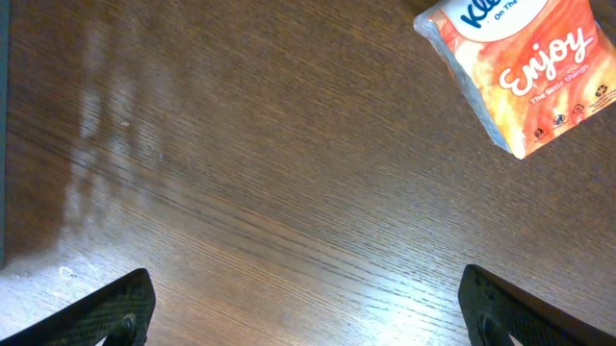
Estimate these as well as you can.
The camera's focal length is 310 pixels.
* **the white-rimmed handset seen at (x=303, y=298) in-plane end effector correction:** not in the image
* **can see the orange-and-white tissue pack:** yes
